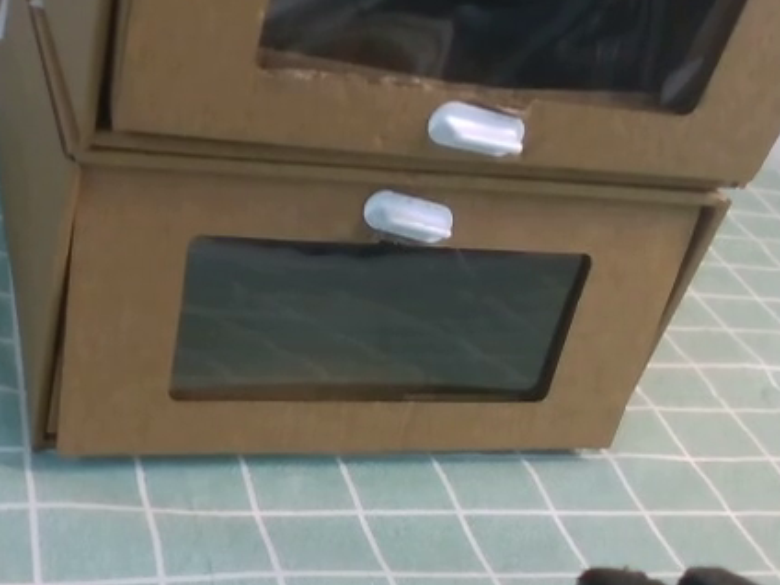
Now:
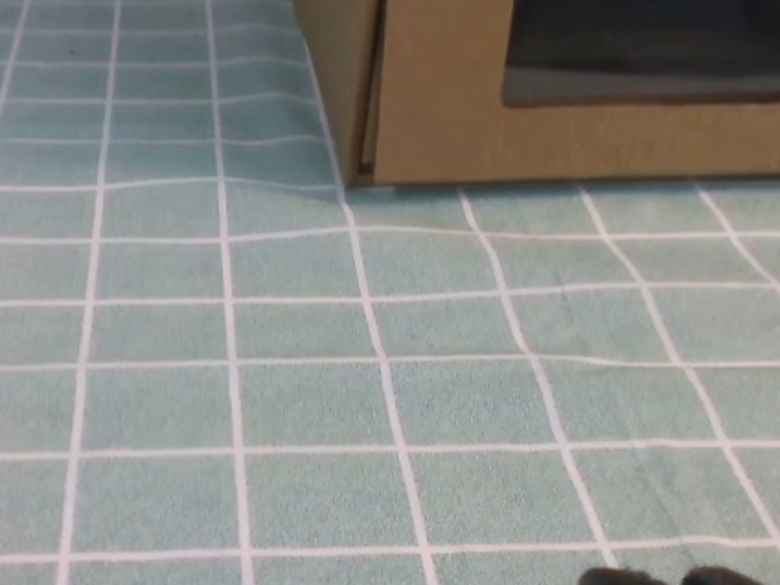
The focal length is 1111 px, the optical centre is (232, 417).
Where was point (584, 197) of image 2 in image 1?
[242, 468]
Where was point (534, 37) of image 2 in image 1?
[199, 346]
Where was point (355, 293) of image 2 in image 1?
[29, 578]
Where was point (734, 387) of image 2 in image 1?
out of view
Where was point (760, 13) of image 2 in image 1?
[388, 331]
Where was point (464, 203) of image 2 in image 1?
[138, 472]
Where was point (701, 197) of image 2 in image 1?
[341, 470]
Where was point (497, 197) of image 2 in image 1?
[168, 466]
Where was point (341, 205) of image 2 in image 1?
[25, 473]
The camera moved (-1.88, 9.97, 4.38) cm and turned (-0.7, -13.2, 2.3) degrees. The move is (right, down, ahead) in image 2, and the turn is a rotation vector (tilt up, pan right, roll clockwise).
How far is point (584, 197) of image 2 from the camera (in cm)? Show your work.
Match in image 1: (242, 468)
Lens distortion: small
With the camera's turn undone = (242, 468) rotated by (0.7, 13.2, -2.3) degrees = (505, 450)
Shift in y = 450 - 197 = 253 px
Pixels from centre = 450 - 417 = 33 px
Depth = (focal length * move down - pixels from centre * move ahead) / shift = (1111 * 9.97 - 33 * 4.38) / 253 = (11076.67 - 144.54) / 253 = 10932.13 / 253 = 43.2 cm
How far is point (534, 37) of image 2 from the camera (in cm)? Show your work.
Match in image 1: (199, 346)
Lens distortion: small
With the camera's turn undone = (199, 346) rotated by (0.7, 13.2, -2.3) degrees = (455, 327)
Shift in y = 327 - 37 = 290 px
Pixels from centre = 327 - 417 = -90 px
Depth = (focal length * move down - pixels from centre * move ahead) / shift = (1111 * 9.97 - (-90) * 4.38) / 290 = (11076.67 - (-394.2)) / 290 = 11470.87 / 290 = 39.6 cm
